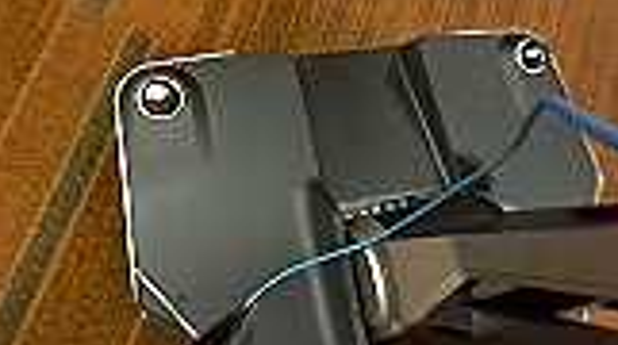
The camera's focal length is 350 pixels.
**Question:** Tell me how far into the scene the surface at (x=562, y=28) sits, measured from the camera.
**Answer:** 94.2 centimetres.

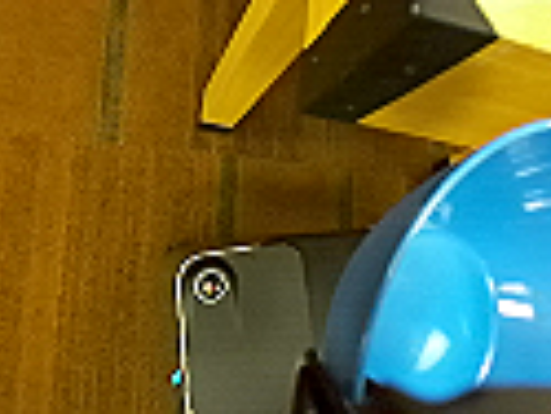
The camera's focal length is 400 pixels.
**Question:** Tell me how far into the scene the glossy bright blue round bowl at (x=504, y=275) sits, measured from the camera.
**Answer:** 18.4 centimetres.

